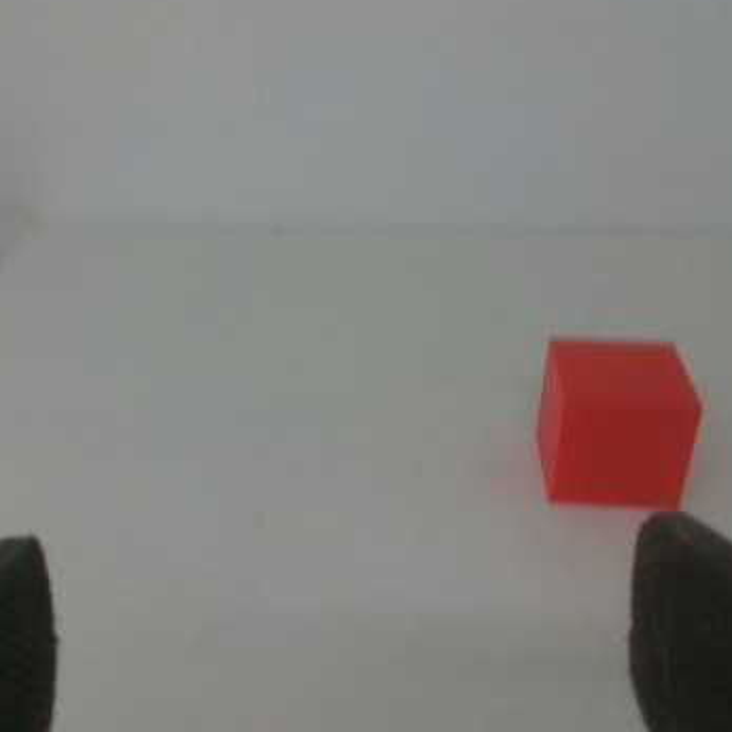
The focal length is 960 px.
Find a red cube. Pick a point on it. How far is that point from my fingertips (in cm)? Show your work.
Where the fingertips would meet: at (351, 600), depth ~ 11.9 cm
Red cube: at (620, 414), depth ~ 37.2 cm
Forward = object depth - fingertip depth = 37.2 - 11.9 = 25.3 cm
Right of the fingertips ~ 11.2 cm
Down from the fingertips ~ -0.6 cm
Straight-line distance = sqrt(forward**2 + right**2 + down**2) = sqrt(25.3**2 + 11.2**2 + (-0.6)**2) = 27.7 cm
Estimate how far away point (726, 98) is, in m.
0.599
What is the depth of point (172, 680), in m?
0.318
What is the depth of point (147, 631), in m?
0.337
